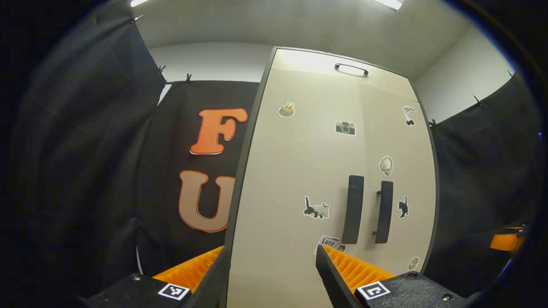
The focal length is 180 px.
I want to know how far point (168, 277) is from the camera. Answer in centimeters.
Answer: I'd say 6.8 cm.
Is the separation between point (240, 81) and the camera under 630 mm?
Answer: No.
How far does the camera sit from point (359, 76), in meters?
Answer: 0.481 m from the camera.
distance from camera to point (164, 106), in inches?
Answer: 36.1 in.
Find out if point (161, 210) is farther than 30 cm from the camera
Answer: Yes.
